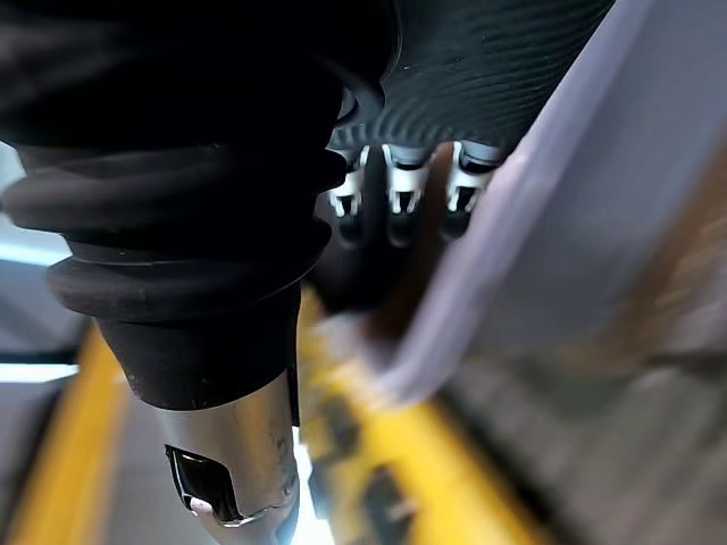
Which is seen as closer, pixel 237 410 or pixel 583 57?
pixel 237 410

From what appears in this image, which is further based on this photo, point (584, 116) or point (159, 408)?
point (584, 116)

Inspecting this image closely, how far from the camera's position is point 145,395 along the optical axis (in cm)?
6.7

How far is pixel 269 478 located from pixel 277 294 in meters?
0.05

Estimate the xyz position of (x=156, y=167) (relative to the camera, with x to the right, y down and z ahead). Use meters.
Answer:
(-0.027, -0.016, 0.046)

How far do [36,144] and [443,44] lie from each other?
0.07 metres

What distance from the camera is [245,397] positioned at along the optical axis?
0.228ft

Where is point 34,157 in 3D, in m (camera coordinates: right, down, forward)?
(-0.043, -0.017, 0.046)

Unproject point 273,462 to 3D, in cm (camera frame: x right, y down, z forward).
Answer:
(-1.9, 4.1, 8.1)

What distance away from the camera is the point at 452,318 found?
0.25 metres

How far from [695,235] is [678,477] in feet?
1.12

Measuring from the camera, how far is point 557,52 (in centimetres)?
6.8

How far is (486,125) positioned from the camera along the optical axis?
0.301 feet

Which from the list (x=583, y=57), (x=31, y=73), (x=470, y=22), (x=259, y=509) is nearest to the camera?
(x=31, y=73)

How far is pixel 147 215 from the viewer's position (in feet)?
0.16

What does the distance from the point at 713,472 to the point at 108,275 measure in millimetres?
697

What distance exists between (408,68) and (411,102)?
0.48 inches

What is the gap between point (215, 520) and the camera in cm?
8.1

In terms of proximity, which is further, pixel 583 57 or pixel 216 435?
pixel 583 57

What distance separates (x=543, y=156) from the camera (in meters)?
0.22

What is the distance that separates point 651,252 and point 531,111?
0.47m

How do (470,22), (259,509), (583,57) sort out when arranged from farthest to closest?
1. (583,57)
2. (259,509)
3. (470,22)

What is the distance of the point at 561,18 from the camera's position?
0.06 meters
